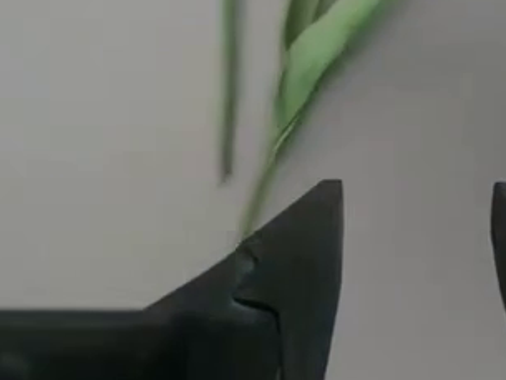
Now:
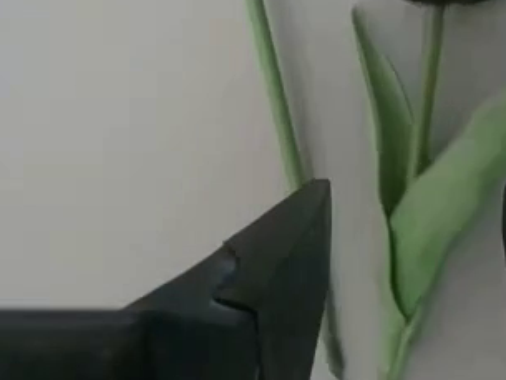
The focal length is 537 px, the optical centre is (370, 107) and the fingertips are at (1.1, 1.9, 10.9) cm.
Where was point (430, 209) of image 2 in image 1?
[314, 48]
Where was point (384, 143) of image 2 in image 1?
[292, 1]
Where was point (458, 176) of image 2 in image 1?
[336, 26]
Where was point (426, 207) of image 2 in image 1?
[312, 46]
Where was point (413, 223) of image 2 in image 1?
[302, 50]
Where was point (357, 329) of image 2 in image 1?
[248, 139]
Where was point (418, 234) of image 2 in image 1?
[304, 58]
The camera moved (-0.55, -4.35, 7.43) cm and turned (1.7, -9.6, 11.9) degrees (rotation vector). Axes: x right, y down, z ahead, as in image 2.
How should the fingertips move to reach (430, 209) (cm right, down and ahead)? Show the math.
Same point in image 1: (314, 48)
Lens distortion: small
Without the rotation = (314, 48) rotated by (-1.7, 9.6, -11.9) degrees = (394, 68)
Disparity in y = 68 − 209 = -141 px
Pixels from centre = 68 − 107 = -39 px
Depth = (focal length × move down − pixels from centre × move ahead) / disparity = (537 × (-4.35) − (-39) × 7.43) / (-141) = (-2335.95 − (-289.77)) / (-141) = -2046.18 / (-141) = 14.5 cm
Right of the camera = (x − centre x) × depth / focal length = (430 − 370) × 14.5 / 537 = 1.6 cm
Down from the camera = (y − centre y) × depth / focal length = (209 − 107) × 14.5 / 537 = 2.8 cm
Offset = (right, down, depth) − fingertips = (1.6, 2.8, 14.5) − (1.1, 1.9, 10.9) = (0.5, 0.9, 3.6) cm
If I closed now, would that point be between the fingertips? no
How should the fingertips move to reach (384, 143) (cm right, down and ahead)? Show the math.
Same point in image 1: (292, 1)
Lens distortion: small
Without the rotation = (292, 1) rotated by (-1.7, 9.6, -11.9) degrees = (364, 27)
Disparity in y = 27 − 143 = -116 px
Pixels from centre = 27 − 107 = -80 px
Depth = (focal length × move down − pixels from centre × move ahead) / disparity = (537 × (-4.35) − (-80) × 7.43) / (-116) = (-2335.95 − (-594.4)) / (-116) = -1741.55 / (-116) = 15.0 cm
Right of the camera = (x − centre x) × depth / focal length = (384 − 370) × 15.0 / 537 = 0.4 cm
Down from the camera = (y − centre y) × depth / focal length = (143 − 107) × 15.0 / 537 = 1.0 cm
Offset = (right, down, depth) − fingertips = (0.4, 1.0, 15.0) − (1.1, 1.9, 10.9) = (-0.7, -0.9, 4.1) cm
If I closed now, would that point be between the fingertips? no
